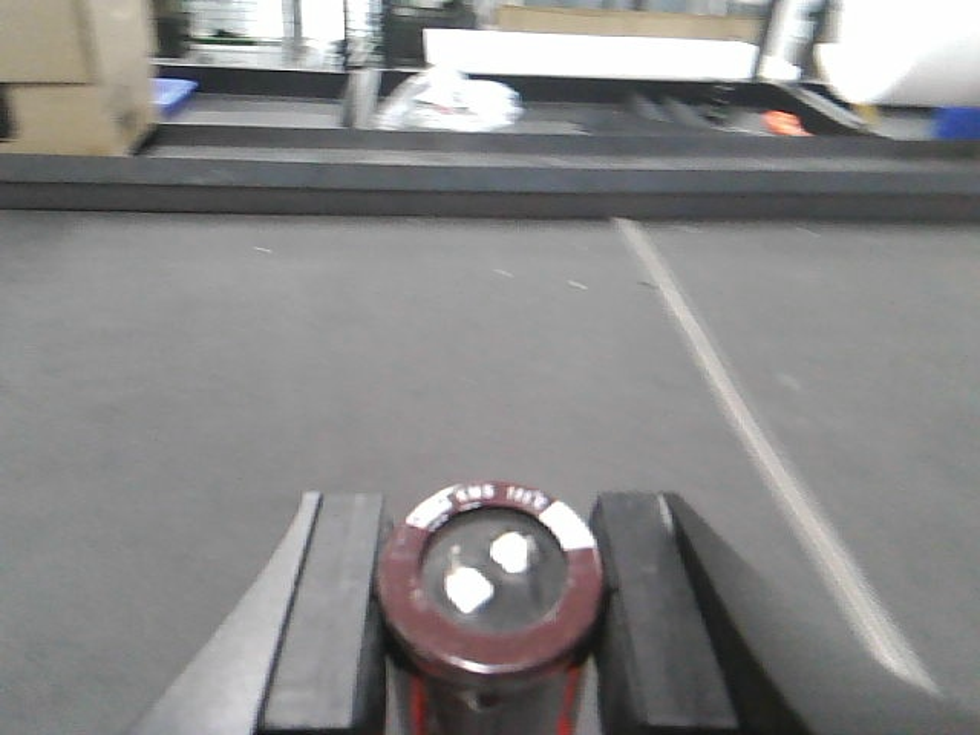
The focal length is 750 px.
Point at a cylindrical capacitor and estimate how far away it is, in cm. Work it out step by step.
Pixel: (492, 570)
Edges: (383, 608), (599, 608)
Apparent span = 599 - 383 = 216 px
Real span ≈ 2.7 cm
Distance = focal length × real span / apparent span = 750 × 2.7 / 216 = 9.4 cm
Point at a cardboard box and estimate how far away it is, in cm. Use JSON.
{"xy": [55, 42], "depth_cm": 95.3}
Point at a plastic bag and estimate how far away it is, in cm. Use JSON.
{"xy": [440, 98], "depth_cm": 166.8}
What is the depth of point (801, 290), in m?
0.927
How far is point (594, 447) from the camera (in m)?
0.661
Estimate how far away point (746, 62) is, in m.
2.245
